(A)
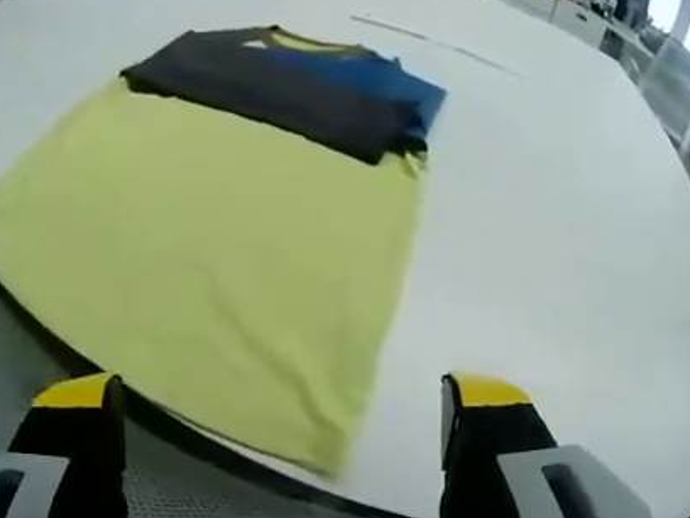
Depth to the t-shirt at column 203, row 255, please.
Around 8.5 inches
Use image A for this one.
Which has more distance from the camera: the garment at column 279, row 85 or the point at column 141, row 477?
The garment at column 279, row 85
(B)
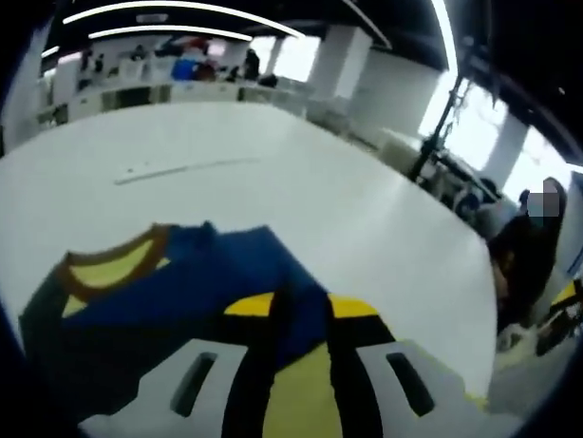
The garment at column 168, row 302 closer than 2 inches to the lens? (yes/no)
No
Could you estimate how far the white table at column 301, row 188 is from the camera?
Around 13.3 inches
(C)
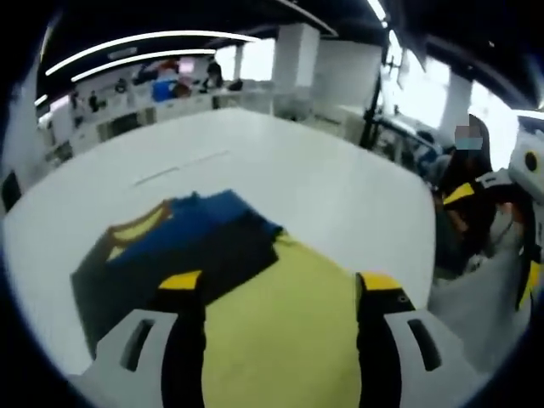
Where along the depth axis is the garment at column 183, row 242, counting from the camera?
Around 8.7 inches
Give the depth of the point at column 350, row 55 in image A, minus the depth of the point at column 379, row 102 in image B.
-130.3 inches
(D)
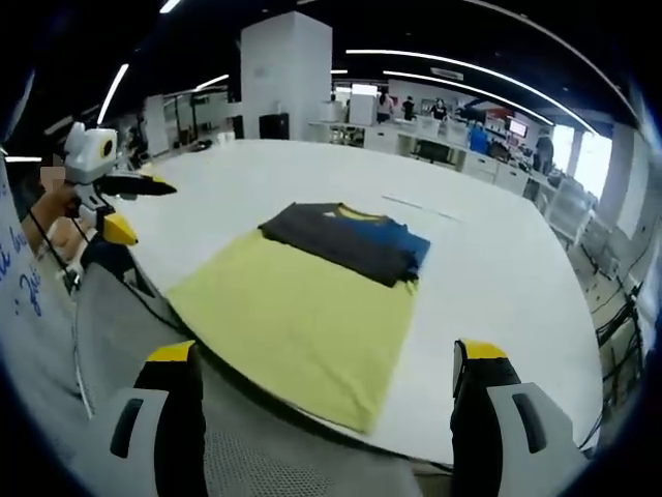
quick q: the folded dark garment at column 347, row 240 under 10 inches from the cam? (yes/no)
No
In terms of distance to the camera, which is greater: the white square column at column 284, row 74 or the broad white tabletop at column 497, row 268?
The white square column
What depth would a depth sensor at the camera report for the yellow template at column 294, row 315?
Around 11.7 inches
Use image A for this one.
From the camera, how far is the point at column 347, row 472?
Around 6.4 inches
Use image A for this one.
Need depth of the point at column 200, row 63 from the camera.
Around 13.2 inches
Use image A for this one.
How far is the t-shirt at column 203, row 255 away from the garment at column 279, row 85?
Around 8.2 inches
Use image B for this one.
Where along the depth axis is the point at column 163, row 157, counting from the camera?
Around 11.9 inches
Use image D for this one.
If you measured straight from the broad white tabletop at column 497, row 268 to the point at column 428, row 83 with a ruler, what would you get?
Around 258.7 inches
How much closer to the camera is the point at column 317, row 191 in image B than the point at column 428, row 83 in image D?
155.5 inches
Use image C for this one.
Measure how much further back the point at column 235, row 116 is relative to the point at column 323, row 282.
Around 25.5 inches
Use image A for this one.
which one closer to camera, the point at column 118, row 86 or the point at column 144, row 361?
The point at column 144, row 361
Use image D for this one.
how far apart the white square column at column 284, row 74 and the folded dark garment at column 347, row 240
Around 116.6 inches
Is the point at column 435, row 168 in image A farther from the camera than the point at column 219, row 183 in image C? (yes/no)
No
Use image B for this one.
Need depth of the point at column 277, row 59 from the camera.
Around 162.3 inches
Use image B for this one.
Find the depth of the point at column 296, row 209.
Around 11.3 inches
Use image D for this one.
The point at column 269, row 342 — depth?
Around 10.3 inches
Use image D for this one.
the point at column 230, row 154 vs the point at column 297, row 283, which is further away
The point at column 230, row 154
